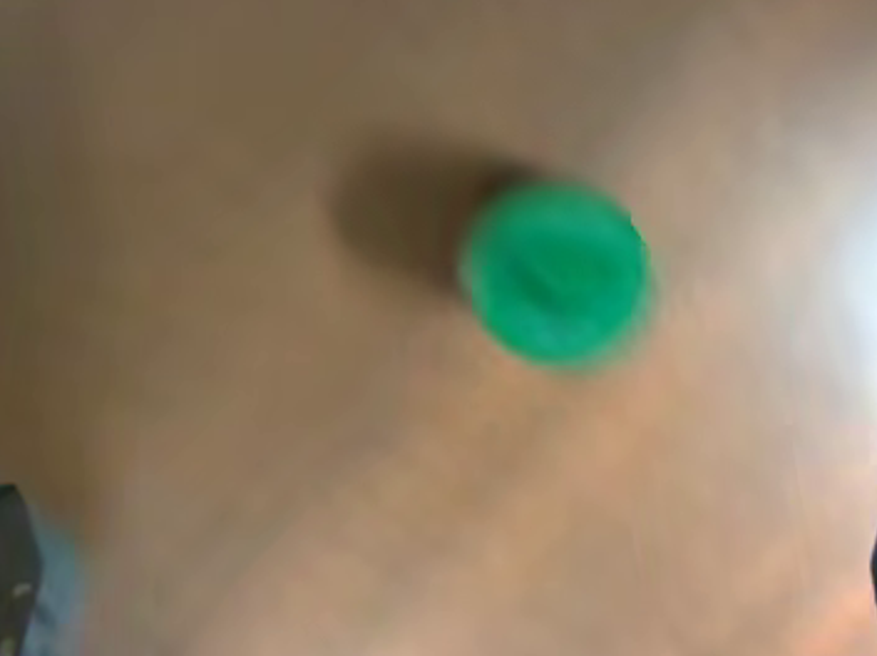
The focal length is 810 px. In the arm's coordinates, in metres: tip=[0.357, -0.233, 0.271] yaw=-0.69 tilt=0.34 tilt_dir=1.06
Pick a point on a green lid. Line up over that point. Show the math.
Green lid: at (552, 249)
Where the gripper would land: (502, 282)
Error right in the image ≈ 0.017 m
Error up in the image ≈ 0.012 m
Image right, in the arm's axes = (cos(yaw), sin(yaw)) = (cos(-0.69), sin(-0.69)) = (0.771, -0.637)
Image up, in the arm's axes = (-sin(yaw), cos(yaw)) = (0.637, 0.771)
Move = error right × image right + error up × image up = 0.017 × (0.771, -0.637) + 0.012 × (0.637, 0.771) = (0.021, -0.002) m
Target = tip + move = (0.357, -0.233) + (0.021, -0.002) = (0.378, -0.235) m
Distance to move = √(0.021² + (-0.002)²) = 0.021 m
Already lined up (within 0.02 m)? 0.021 ≥ 0.02, so no
